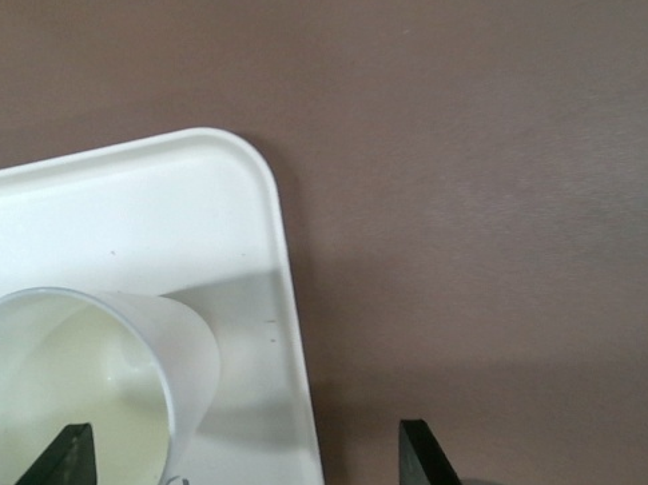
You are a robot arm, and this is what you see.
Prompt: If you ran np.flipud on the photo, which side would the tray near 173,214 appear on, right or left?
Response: Left.

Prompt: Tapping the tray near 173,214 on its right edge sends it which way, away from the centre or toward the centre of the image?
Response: Away from the centre.

